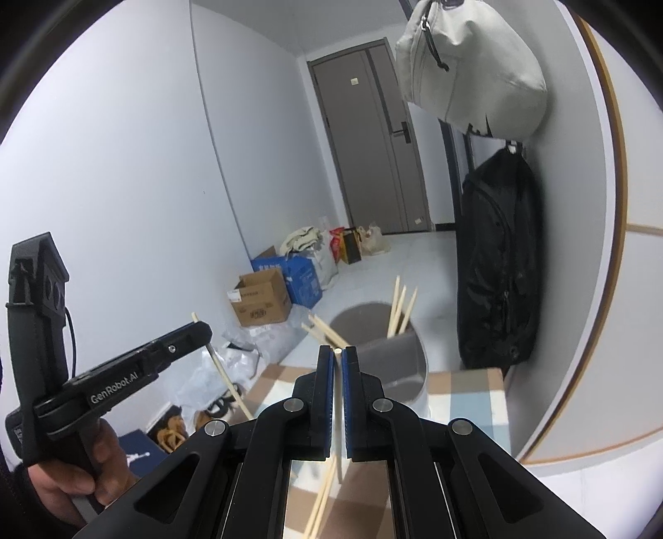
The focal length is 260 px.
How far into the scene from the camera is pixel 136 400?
0.736 metres

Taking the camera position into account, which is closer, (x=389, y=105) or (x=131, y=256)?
(x=131, y=256)

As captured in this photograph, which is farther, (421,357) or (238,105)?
(238,105)

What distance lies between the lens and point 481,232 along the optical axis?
36.2 centimetres

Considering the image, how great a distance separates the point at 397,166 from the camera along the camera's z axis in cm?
219.0

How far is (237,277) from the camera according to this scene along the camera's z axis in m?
1.348

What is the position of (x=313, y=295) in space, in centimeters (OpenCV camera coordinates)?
(-16.0, 5.0, 155.5)

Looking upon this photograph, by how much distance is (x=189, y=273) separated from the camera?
3.491ft

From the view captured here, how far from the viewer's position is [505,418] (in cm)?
26.7

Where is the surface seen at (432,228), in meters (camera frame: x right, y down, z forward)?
(0.922, -0.579, 2.369)

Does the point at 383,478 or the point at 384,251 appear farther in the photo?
the point at 384,251

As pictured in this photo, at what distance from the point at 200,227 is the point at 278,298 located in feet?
1.777

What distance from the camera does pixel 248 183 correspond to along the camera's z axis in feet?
4.678

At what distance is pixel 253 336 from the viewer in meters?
1.182

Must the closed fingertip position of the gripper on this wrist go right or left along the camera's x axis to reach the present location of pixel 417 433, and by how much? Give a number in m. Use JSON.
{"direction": "right", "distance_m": 0.023}

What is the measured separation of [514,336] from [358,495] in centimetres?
37.5

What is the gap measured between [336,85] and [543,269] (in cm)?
254.8

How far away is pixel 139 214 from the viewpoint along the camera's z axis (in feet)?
2.643

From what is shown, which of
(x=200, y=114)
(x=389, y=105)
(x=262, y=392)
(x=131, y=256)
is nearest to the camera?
(x=262, y=392)

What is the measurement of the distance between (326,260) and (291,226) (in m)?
0.412

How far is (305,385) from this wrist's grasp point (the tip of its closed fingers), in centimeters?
3.5

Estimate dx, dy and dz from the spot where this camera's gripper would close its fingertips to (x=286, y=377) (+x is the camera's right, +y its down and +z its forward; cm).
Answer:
(-10.4, 13.9, 33.8)

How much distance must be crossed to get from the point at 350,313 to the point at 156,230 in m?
1.045

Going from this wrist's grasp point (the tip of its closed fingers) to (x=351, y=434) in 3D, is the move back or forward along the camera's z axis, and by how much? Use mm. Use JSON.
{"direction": "back", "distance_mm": 57}

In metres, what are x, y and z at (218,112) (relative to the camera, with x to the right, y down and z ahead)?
(-0.722, -1.049, 1.139)

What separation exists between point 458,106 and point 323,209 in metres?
2.127

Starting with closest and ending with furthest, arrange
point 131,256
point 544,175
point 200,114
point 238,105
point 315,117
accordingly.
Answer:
point 544,175
point 131,256
point 200,114
point 238,105
point 315,117
